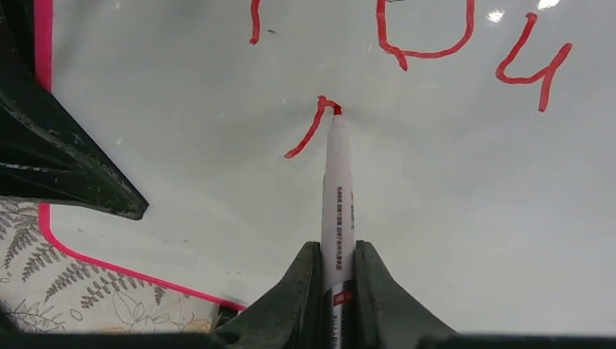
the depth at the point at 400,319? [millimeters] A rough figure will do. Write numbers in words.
eighty-one millimetres
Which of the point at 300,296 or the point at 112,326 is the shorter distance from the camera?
the point at 300,296
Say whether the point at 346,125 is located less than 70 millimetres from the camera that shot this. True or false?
false
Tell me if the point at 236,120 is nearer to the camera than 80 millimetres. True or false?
false
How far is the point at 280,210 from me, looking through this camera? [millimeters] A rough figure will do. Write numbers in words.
two hundred twenty-nine millimetres
